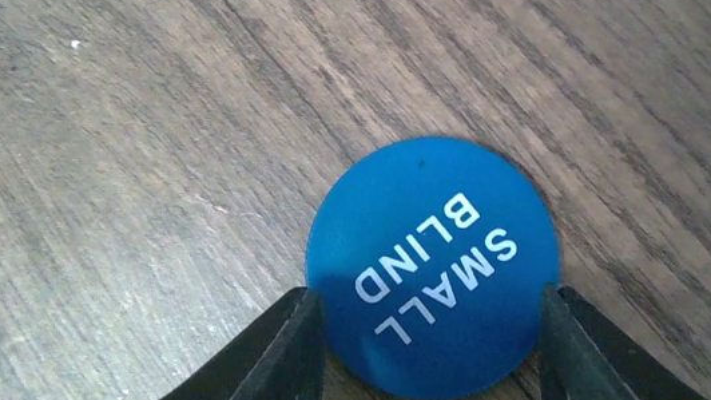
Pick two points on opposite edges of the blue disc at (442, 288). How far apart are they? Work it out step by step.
Actual size ≈ 4.7 cm
Edges: (391, 144), (478, 389)
Size in the image = sqrt((478 - 391)^2 + (389 - 144)^2) = 260 px
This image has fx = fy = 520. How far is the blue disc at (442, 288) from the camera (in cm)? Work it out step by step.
Distance = focal length * actual size / size in the image = 520 * 4.7 / 260 = 9.4 cm
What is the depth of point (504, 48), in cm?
10.8
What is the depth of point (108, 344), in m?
0.101
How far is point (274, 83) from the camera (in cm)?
10.8
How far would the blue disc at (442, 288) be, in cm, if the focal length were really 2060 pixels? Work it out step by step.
Distance = focal length * actual size / size in the image = 2060 * 4.7 / 260 = 37.2 cm
